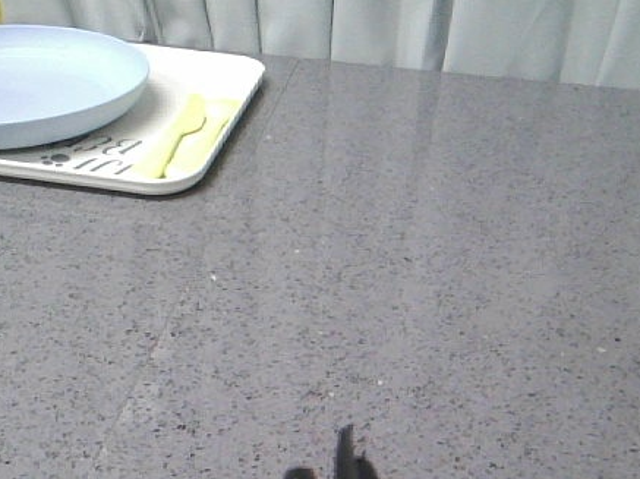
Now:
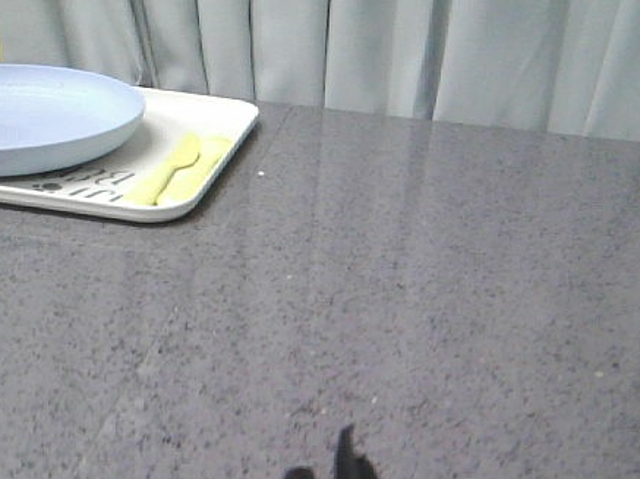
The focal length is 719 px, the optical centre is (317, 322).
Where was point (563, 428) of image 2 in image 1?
[563, 408]
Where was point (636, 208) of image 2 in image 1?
out of view
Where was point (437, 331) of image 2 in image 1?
[442, 308]
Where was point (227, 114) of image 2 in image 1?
[233, 73]
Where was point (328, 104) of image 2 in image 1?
[336, 57]
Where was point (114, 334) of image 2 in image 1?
[128, 317]
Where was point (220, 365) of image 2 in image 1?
[231, 348]
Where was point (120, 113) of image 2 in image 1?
[125, 76]
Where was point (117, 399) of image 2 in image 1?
[134, 385]
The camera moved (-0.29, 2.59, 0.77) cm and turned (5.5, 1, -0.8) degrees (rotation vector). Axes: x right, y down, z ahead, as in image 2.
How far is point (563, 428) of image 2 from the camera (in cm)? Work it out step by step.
Same point in image 1: (563, 408)
Lens distortion: small
Without the rotation = (563, 408) rotated by (-5.5, -1, 0.8) degrees = (551, 482)
Disparity in y = 482 − 428 = 54 px
Pixels from centre = 482 − 322 = 160 px
Depth = (focal length × move down − pixels from centre × move ahead) ÷ disparity = (719 × 2.59 − 160 × 0.77) ÷ 54 = (1862.21 − 123.2) ÷ 54 = 1739.01 ÷ 54 = 32.2 cm
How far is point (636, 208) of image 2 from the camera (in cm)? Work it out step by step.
Same point in image 1: out of view, so can't triangulate
Depth by eye ≈ 56.1 cm
